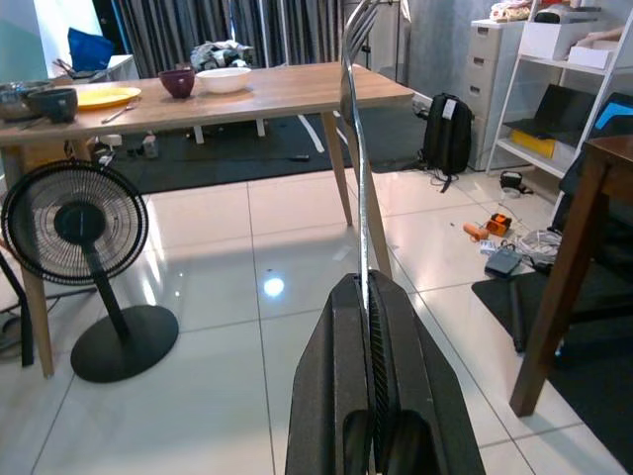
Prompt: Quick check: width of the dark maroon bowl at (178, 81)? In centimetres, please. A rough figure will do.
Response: 7 centimetres.

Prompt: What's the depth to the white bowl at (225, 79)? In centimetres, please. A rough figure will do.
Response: 100 centimetres.

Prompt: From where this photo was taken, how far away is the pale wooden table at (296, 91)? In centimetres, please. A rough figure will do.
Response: 99 centimetres.

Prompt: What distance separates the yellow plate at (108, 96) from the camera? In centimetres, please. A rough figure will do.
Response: 102 centimetres.

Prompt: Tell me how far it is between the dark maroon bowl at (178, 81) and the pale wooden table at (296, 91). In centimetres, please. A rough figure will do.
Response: 29 centimetres.

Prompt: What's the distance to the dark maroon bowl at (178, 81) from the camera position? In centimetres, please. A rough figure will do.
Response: 99 centimetres.

